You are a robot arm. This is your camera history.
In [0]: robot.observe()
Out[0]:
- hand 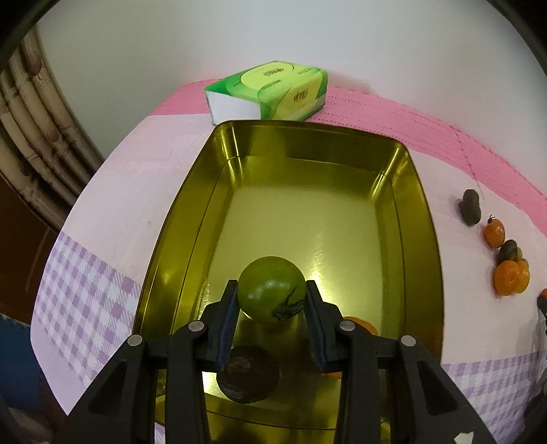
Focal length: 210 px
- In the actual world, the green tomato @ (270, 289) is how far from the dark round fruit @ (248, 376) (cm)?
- 5.5 centimeters.
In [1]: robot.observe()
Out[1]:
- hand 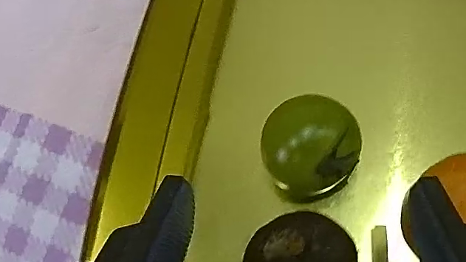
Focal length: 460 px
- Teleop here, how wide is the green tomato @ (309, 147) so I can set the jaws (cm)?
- 3.7 centimeters.
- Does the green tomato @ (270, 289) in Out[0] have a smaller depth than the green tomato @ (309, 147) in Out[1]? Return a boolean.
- True
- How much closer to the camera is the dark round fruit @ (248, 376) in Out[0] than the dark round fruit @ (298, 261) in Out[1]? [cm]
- 4.0 centimeters.
